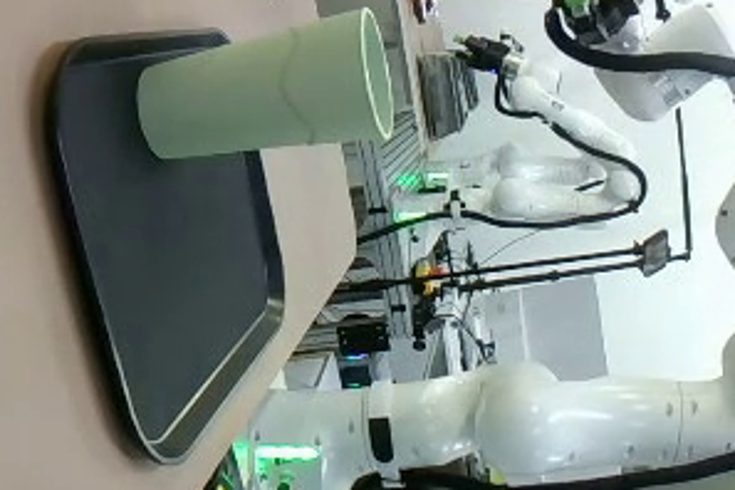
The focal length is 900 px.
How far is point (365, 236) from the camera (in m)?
2.424
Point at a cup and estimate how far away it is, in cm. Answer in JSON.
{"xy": [313, 82], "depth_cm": 53.5}
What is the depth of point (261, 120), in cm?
55.4
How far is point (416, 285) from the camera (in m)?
2.519
